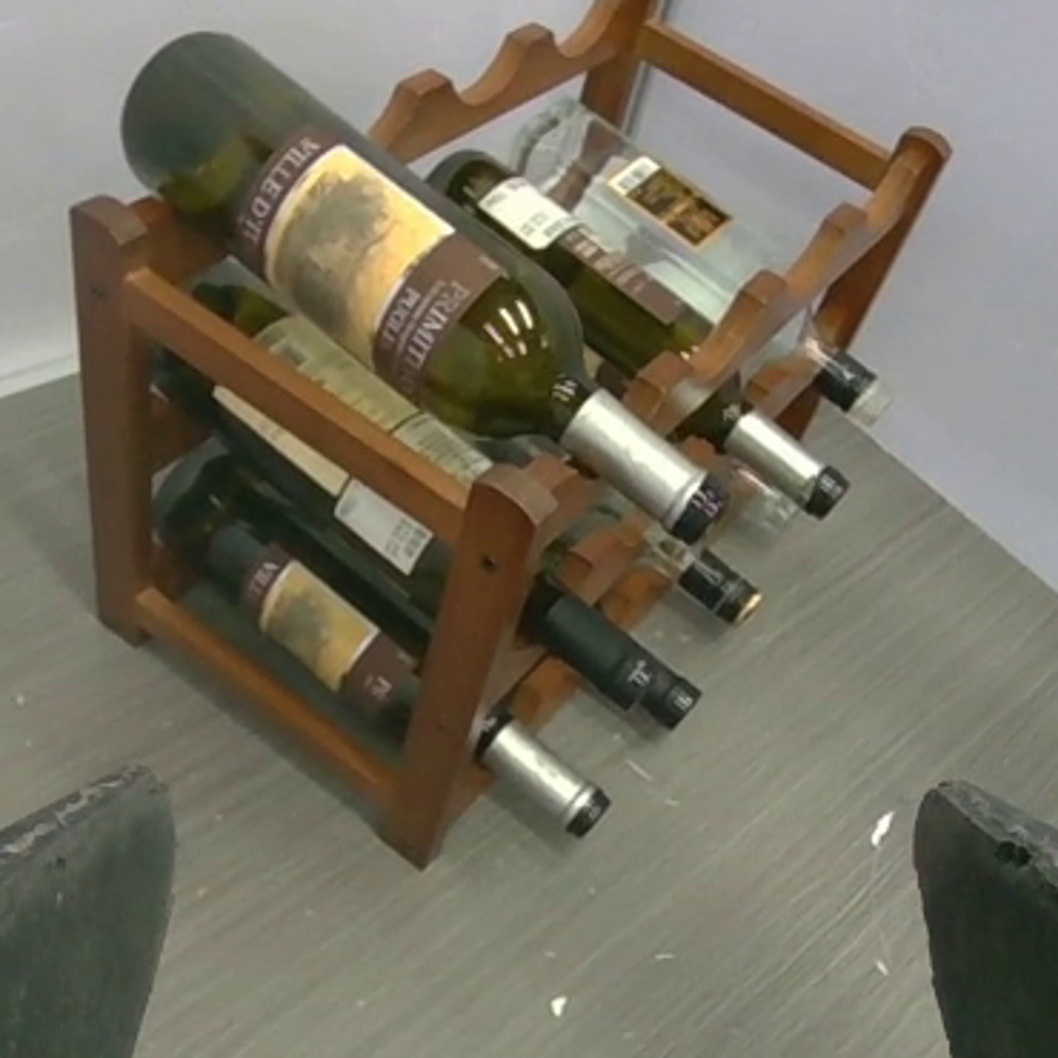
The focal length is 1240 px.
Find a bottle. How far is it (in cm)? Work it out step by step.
Pixel: (438, 304)
Edge pixels: (137, 75), (713, 518)
Span in pixels = sqrt((713 - 137)^2 + (518 - 75)^2) = 727 px
Physical span ≈ 28.8 cm
Distance = focal length * physical span / span in pixels = 1240 * 28.8 / 727 = 49.1 cm
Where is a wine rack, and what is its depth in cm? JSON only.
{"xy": [504, 516], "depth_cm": 44.5}
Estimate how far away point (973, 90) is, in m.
0.829
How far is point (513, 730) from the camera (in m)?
0.650
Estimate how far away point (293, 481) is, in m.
0.572
